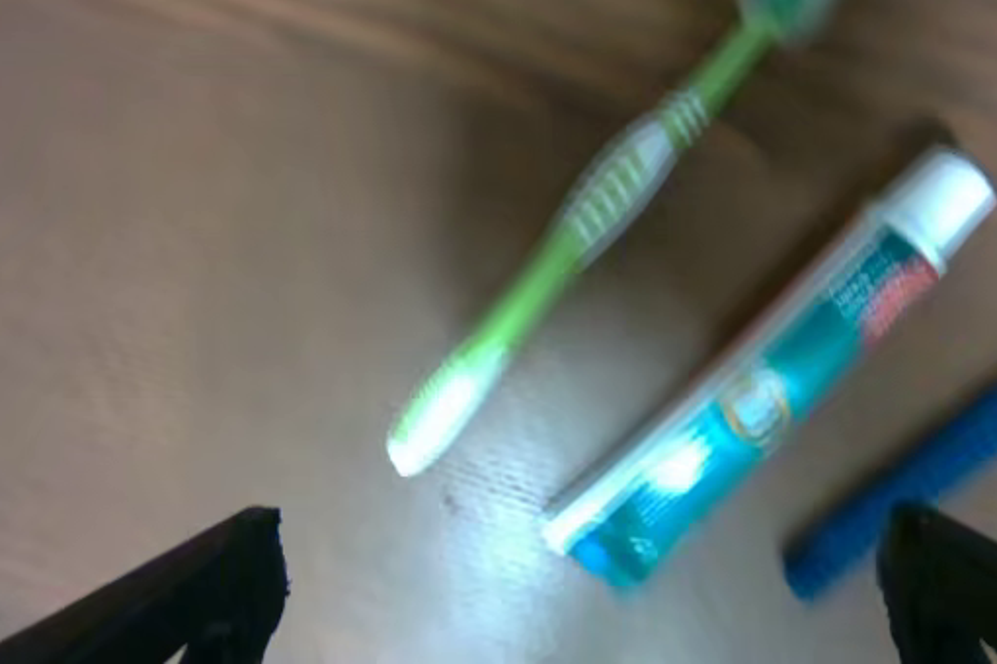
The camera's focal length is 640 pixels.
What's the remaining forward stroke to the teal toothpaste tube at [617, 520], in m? ~0.060 m
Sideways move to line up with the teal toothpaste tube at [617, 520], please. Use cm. right: 1.4 cm
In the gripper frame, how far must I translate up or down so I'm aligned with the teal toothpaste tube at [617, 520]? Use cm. down: 5.5 cm
